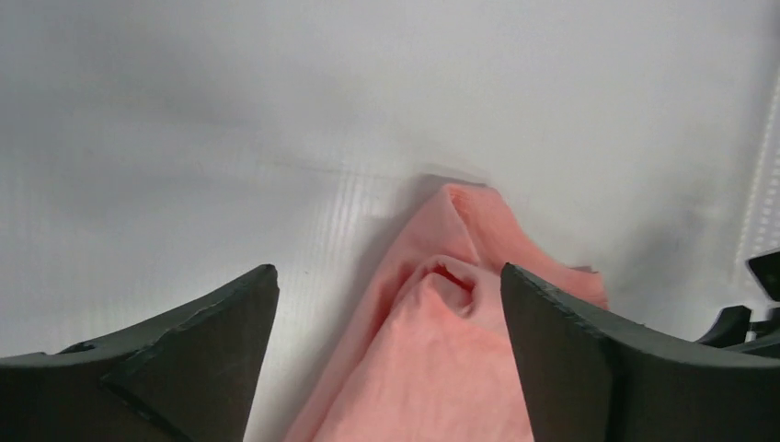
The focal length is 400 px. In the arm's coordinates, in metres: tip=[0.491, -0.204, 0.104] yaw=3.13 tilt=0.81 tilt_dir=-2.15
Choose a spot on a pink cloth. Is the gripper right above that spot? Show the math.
Pink cloth: pixel (441, 368)
Spot straight below the gripper: (323, 230)
Gap right in the picture: about 0.080 m
Gap up in the picture: about -0.107 m
Picture right, in the arm's axes = (cos(yaw), sin(yaw)) = (cos(3.13), sin(3.13)) = (-1.000, 0.012)
Picture up, in the arm's axes = (-sin(yaw), cos(yaw)) = (-0.012, -1.000)
Move = gap right * picture right + gap up * picture up = 0.080 * (-1.000, 0.012) + (-0.107) * (-0.012, -1.000) = (-0.079, 0.108) m
New position = tip + move = (0.491, -0.204) + (-0.079, 0.108) = (0.412, -0.096) m
Length of the move = sqrt((-0.079)^2 + 0.108^2) = 0.134 m
Lined up (within 0.02 m)? 0.134 >= 0.02, so no
